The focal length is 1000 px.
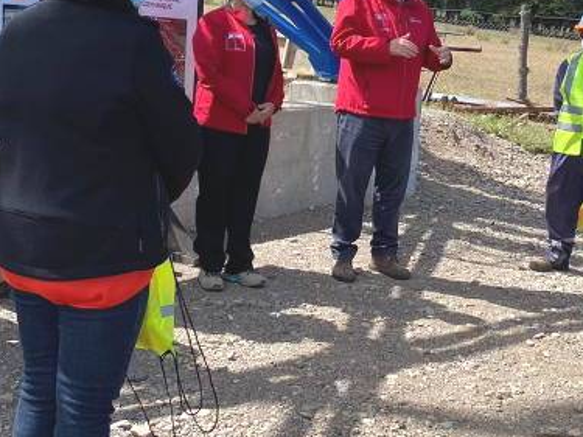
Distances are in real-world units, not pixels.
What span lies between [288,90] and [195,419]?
590cm

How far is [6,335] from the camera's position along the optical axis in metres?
5.08

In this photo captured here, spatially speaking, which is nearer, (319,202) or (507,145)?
(319,202)

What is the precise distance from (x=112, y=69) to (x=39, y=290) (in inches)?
23.5

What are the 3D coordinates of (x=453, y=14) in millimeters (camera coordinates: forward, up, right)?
(53921, 11155, 8842)

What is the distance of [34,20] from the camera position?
8.26 feet

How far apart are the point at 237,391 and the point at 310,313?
125 cm

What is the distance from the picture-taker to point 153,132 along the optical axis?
8.37 feet

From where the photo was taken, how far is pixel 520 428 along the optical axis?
421 cm

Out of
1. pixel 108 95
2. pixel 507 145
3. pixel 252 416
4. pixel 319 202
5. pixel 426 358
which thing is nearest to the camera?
pixel 108 95

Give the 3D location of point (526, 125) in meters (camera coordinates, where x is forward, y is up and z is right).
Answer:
(14.09, 1.34, 3.37)

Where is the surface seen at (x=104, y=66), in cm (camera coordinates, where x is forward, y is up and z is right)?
(245, 37, -45)

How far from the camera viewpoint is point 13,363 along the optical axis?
4720 mm

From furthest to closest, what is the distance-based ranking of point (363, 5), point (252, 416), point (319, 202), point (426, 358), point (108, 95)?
point (319, 202), point (363, 5), point (426, 358), point (252, 416), point (108, 95)

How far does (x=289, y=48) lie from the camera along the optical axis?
14648 mm

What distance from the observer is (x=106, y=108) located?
2463mm

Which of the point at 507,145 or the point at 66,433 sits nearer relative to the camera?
the point at 66,433

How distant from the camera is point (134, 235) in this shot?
260 centimetres

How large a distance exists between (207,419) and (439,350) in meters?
1.47

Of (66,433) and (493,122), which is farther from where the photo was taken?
(493,122)

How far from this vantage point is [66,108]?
8.10ft

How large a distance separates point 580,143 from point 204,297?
2.72 m

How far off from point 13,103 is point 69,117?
0.54 feet
